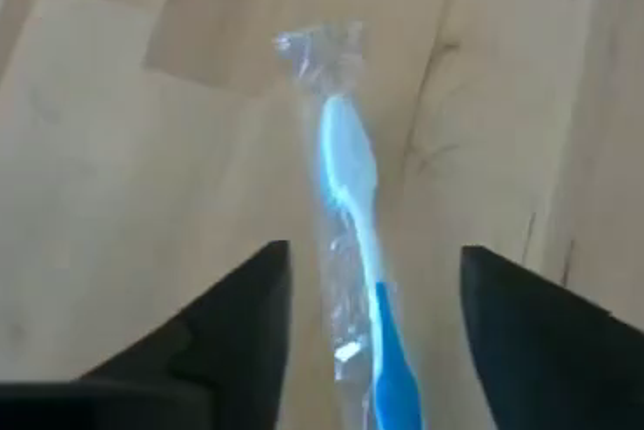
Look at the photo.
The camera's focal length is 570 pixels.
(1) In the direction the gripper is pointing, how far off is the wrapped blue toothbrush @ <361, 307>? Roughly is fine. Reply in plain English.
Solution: The wrapped blue toothbrush @ <361, 307>: 4 centimeters.
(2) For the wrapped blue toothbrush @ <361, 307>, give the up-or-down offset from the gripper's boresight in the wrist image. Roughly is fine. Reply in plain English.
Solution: Nudge it 4 centimeters down.
